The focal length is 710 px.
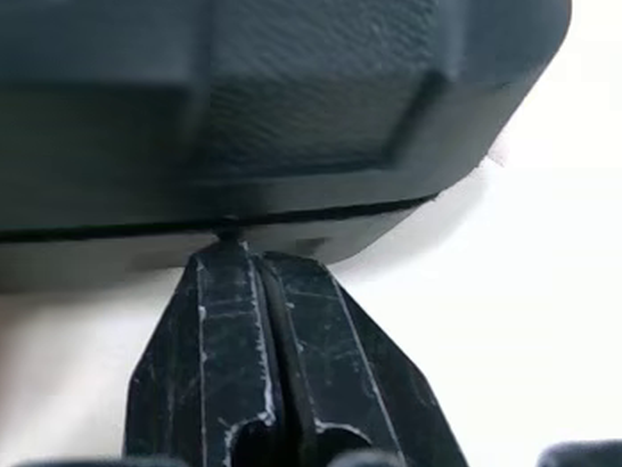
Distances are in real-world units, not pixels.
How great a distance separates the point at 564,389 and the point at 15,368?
0.10 meters

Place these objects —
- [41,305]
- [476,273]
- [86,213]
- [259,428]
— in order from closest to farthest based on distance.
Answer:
[259,428] → [86,213] → [41,305] → [476,273]

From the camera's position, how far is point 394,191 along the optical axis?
0.343 feet

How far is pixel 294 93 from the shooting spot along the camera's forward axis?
0.08m

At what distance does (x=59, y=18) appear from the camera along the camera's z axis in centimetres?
6.5

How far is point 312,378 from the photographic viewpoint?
0.219 ft

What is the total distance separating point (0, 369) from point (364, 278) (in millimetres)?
69

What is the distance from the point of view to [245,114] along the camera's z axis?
0.256 ft

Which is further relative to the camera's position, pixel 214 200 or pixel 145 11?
pixel 214 200

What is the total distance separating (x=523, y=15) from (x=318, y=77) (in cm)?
3.2

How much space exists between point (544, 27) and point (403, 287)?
0.197 feet

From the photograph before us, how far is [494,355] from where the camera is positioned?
145 millimetres

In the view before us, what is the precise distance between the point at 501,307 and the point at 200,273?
0.268 ft

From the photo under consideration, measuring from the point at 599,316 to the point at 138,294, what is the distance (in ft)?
0.33

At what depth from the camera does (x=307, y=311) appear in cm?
8.0

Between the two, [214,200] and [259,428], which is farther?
[214,200]

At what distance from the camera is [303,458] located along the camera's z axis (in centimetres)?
6.2

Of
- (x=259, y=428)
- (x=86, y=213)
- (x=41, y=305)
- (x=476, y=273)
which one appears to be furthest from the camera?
(x=476, y=273)

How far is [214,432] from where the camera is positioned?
0.06m

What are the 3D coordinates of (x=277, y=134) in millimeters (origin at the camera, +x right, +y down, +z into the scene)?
(-4, -11, 83)

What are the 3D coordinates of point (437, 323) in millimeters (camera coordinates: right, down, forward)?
(24, 17, 143)

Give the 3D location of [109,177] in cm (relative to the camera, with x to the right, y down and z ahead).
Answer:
(-2.3, -0.7, 8.0)

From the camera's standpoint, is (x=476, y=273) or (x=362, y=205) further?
(x=476, y=273)
